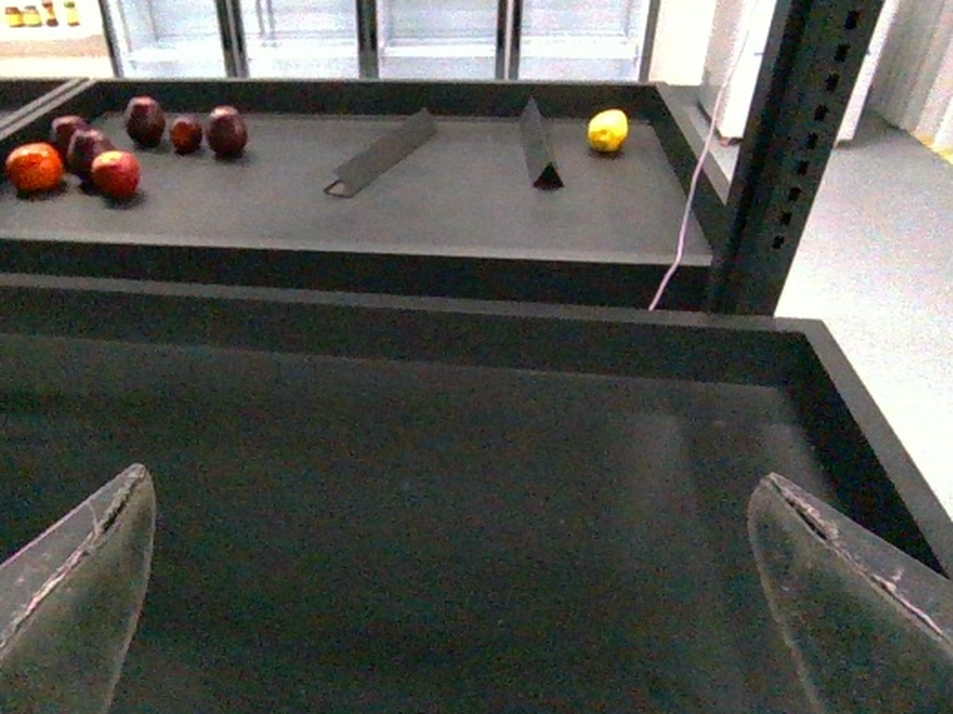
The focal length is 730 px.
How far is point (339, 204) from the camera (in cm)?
112.8
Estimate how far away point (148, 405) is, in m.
0.737
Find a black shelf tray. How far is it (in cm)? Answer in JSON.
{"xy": [584, 230], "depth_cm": 102.9}
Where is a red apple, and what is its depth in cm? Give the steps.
Position in the image: (228, 135)
Edge pixels: (226, 106), (226, 157)
Apparent span = 157 - 106 = 51 px
Physical span ≈ 9.0 cm
Distance from the camera = focal length · physical span / apparent span = 730 · 9.0 / 51 = 128.8 cm
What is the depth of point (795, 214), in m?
0.667
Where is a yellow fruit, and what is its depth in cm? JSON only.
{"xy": [607, 130], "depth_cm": 125.9}
